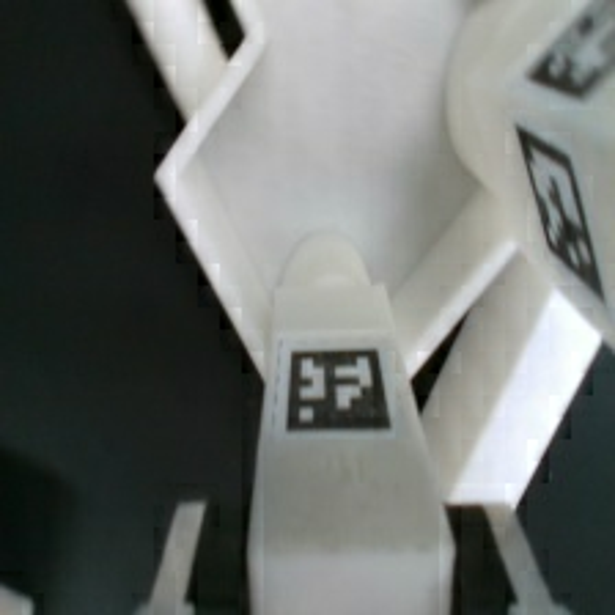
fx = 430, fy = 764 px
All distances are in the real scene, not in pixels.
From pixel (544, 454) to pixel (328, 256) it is 10.3 centimeters.
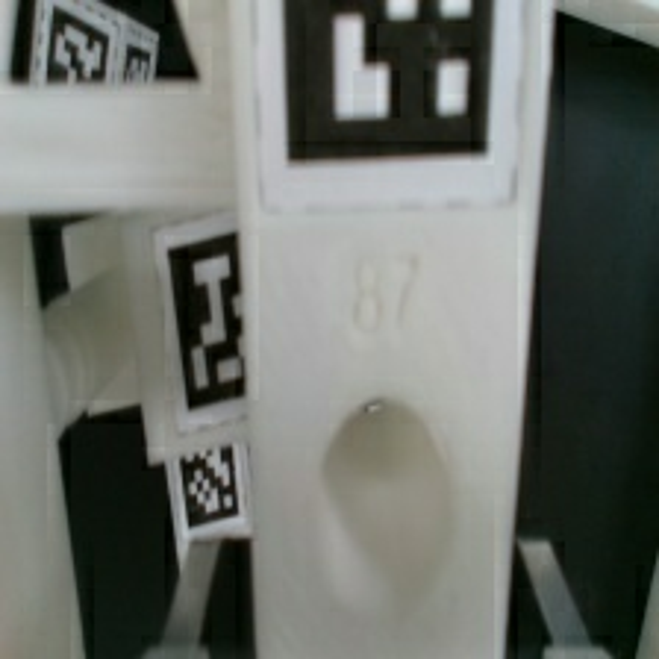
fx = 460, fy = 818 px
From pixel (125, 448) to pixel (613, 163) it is 21.8 centimeters.
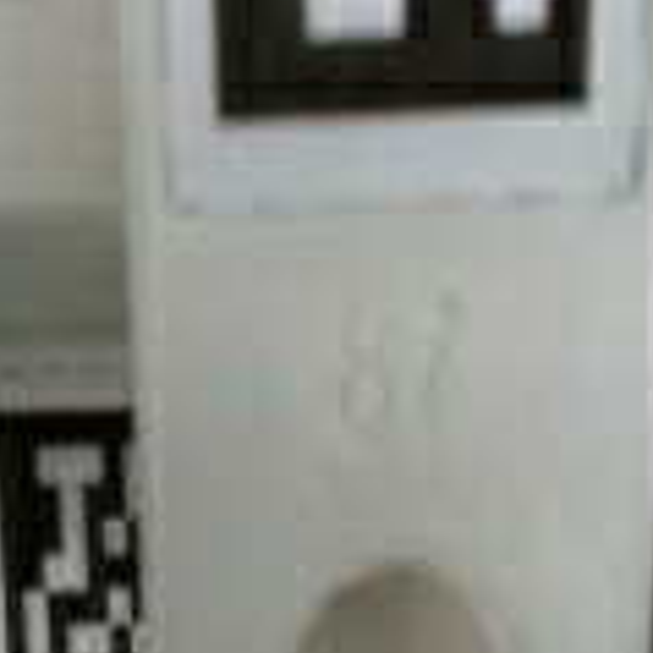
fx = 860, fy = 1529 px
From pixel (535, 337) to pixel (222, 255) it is 2.0 centimeters.
